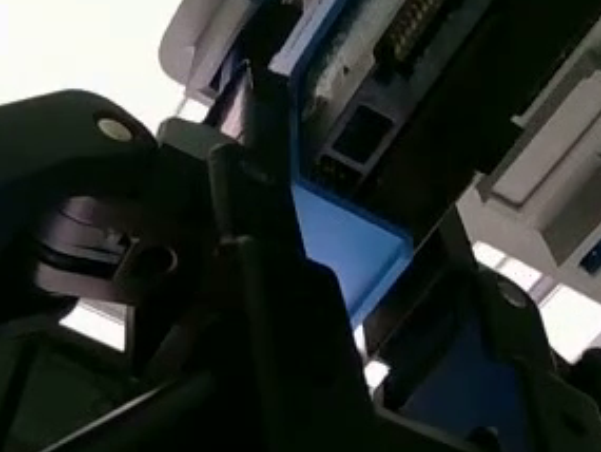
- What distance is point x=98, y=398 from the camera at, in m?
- I'd estimate 1.441 m.
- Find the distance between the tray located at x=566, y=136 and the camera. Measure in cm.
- It's about 27.4 cm away.
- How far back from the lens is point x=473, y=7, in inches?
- Approximately 4.7 in.
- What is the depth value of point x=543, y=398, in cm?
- 10.1 cm from the camera.
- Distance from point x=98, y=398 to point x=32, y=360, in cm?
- About 13.8 cm, straight-line.
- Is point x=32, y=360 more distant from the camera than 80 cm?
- Yes
